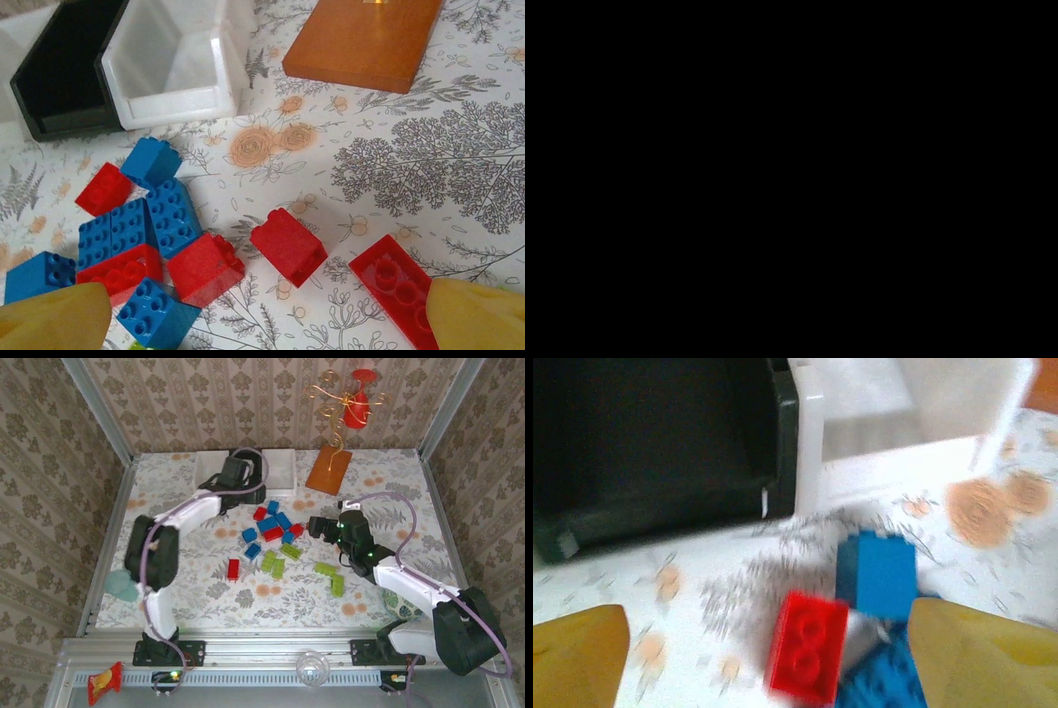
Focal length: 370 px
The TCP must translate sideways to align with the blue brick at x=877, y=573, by 5.6 centimetres right.
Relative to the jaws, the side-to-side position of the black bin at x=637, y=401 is 7.6 centimetres left.
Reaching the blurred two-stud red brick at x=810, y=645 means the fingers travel 2.2 centimetres right, 7.6 centimetres down and 5.7 centimetres forward.
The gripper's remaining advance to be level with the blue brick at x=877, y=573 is 7.5 centimetres.
